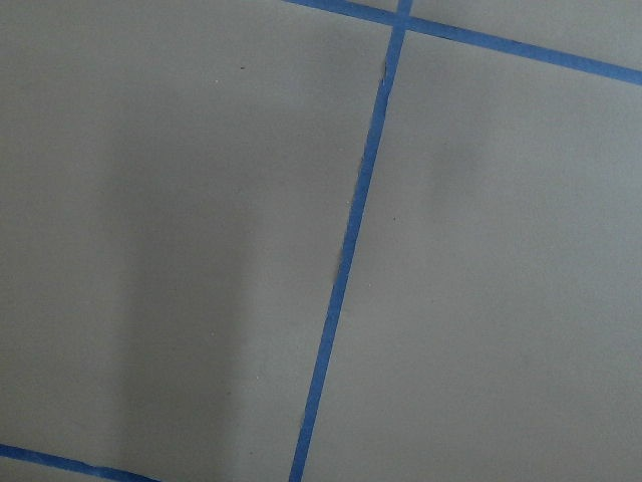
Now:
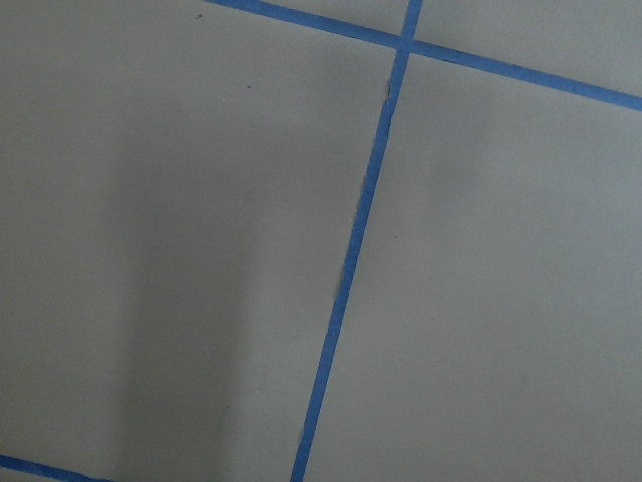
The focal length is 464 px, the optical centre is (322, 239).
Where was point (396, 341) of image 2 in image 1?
[397, 325]
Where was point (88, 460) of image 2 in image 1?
[89, 448]
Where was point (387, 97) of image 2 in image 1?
[384, 76]
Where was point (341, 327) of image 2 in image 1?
[341, 311]
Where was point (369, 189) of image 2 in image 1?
[367, 170]
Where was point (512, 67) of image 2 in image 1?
[511, 43]
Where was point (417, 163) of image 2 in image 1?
[415, 143]
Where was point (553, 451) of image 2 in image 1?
[556, 432]
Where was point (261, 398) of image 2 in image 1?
[261, 383]
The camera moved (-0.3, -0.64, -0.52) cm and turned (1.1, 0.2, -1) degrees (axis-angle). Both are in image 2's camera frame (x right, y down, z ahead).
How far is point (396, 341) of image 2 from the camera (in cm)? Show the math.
Same point in image 1: (397, 325)
Lens distortion: small
Corrected for the turn = (397, 325) rotated by (-1.1, -0.2, 1) degrees = (394, 335)
Shift in y = 335 - 341 = -6 px, too small to triangulate
Depth by eye ≈ 37.1 cm
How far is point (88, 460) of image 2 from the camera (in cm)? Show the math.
Same point in image 1: (89, 448)
Lens distortion: small
Corrected for the turn = (89, 448) rotated by (-1.1, -0.2, 1) degrees = (81, 455)
Shift in x = 81 - 88 = -7 px, too small to triangulate
Depth by eye ≈ 37.3 cm
